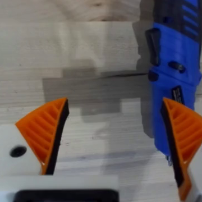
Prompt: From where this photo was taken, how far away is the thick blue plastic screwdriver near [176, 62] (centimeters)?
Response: 18.9 cm

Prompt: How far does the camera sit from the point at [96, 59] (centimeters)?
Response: 22.0 cm

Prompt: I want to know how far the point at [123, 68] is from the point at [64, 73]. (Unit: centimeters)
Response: 6.4 cm

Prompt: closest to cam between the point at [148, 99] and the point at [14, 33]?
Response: The point at [14, 33]

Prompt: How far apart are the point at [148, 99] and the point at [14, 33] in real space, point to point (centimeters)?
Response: 16.1 cm

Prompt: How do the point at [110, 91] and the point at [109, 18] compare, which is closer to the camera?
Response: The point at [109, 18]

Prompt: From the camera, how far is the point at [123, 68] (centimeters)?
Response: 22.5 cm

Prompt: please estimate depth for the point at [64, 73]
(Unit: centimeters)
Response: 22.4 cm

